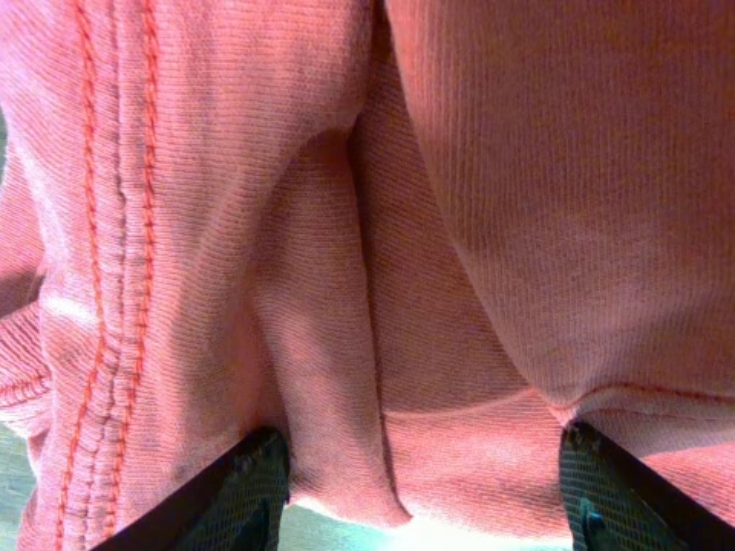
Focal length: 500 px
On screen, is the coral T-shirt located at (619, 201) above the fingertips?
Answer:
Yes.
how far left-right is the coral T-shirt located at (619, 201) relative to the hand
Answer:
1.2 in right.
